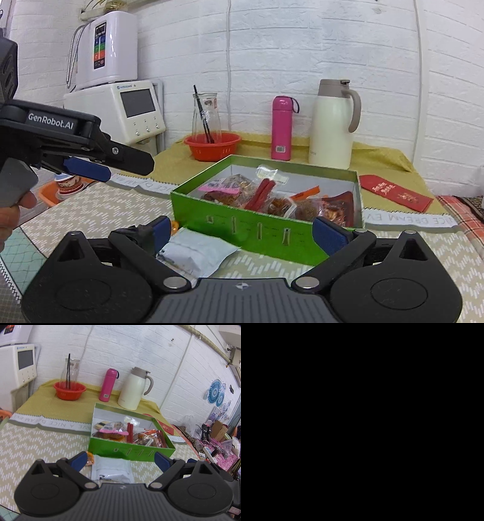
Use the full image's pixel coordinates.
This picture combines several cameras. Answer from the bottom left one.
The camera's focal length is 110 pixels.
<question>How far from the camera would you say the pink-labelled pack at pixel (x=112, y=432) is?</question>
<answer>0.309 m</answer>
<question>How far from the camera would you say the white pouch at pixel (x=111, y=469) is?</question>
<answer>0.251 m</answer>
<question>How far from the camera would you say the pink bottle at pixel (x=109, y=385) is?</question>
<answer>0.607 m</answer>
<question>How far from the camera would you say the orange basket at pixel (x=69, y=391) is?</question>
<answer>0.458 m</answer>
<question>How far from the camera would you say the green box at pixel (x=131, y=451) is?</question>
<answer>0.306 m</answer>
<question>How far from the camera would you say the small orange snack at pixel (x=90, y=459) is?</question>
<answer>0.269 m</answer>
